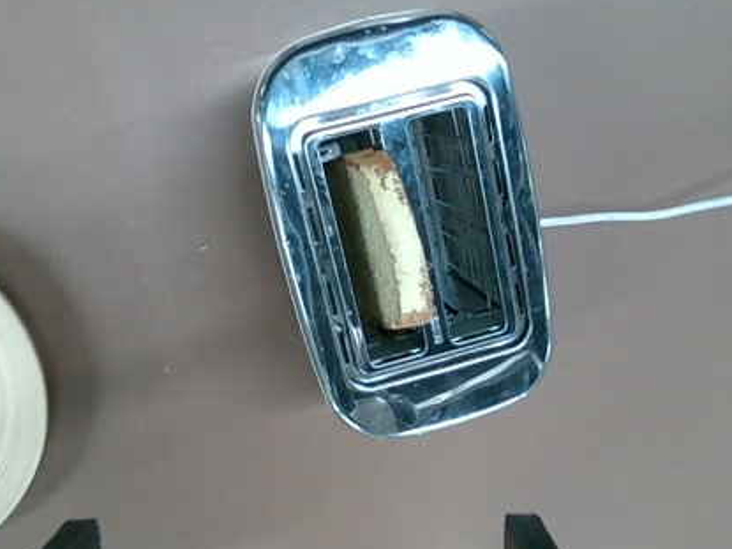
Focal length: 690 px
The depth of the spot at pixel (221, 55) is 21 inches.
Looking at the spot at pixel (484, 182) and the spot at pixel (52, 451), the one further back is the spot at pixel (52, 451).
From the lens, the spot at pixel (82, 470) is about 23 inches away.
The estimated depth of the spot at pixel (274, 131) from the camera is 15 inches.
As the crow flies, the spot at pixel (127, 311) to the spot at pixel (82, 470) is 6 inches.
